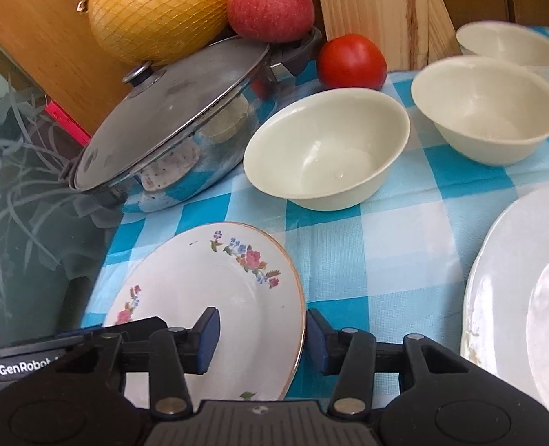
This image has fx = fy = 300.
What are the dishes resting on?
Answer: A blue and white checked cloth
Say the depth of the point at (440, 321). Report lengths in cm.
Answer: ~13.2 cm
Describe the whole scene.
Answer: White bowls and floral-patterned plates are set out on a checked cloth, with a metal pot and some red and yellow round produce towards the back. A black gripper reaches in from the bottom edge, close to one of the plates.
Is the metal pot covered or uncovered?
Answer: The pot is covered with its lid.
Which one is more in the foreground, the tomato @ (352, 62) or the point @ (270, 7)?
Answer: the point @ (270, 7)
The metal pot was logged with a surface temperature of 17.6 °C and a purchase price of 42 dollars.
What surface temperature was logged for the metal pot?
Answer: 17.6 °C
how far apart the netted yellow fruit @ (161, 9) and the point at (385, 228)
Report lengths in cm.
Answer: ~25.9 cm
